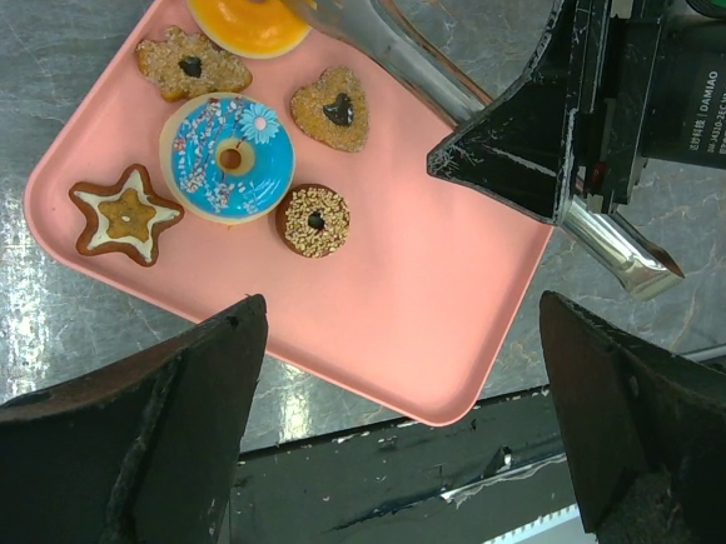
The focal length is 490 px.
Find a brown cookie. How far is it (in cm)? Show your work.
Pixel: (329, 106)
Edges: (314, 83), (361, 148)
Span in the image = sqrt((361 - 314)^2 + (148 - 83)^2) = 80 px
True span ≈ 4.8 cm
Depth = focal length * true span / span in the image = 490 * 4.8 / 80 = 29.4 cm
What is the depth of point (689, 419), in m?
0.069
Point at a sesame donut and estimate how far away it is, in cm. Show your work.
Pixel: (313, 215)
Edges: (277, 220), (349, 220)
Span in the image = 349 - 277 = 72 px
True span ≈ 4.3 cm
Depth = focal length * true span / span in the image = 490 * 4.3 / 72 = 29.3 cm
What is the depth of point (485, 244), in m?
0.378
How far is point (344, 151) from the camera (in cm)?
31.1
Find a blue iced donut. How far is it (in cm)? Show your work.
Pixel: (227, 146)
Edges: (160, 158), (293, 158)
Span in the image = 293 - 160 = 133 px
True span ≈ 6.6 cm
Depth = focal length * true span / span in the image = 490 * 6.6 / 133 = 24.3 cm
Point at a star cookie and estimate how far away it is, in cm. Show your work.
Pixel: (127, 215)
Edges: (122, 176), (134, 260)
Span in the image = sqrt((134 - 122)^2 + (260 - 176)^2) = 85 px
True span ≈ 4.3 cm
Depth = focal length * true span / span in the image = 490 * 4.3 / 85 = 24.8 cm
